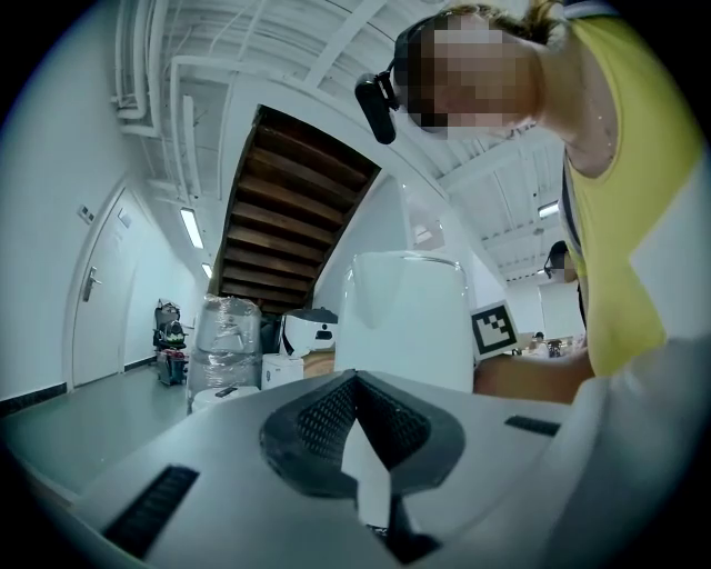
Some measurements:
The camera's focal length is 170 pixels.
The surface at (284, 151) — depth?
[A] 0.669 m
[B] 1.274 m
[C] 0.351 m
B
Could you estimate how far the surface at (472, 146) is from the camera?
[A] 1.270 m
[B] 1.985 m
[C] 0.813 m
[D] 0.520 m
A
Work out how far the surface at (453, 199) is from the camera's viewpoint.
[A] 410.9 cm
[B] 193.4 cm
B
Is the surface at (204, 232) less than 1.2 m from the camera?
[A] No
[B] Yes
A
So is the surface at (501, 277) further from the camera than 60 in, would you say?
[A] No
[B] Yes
B
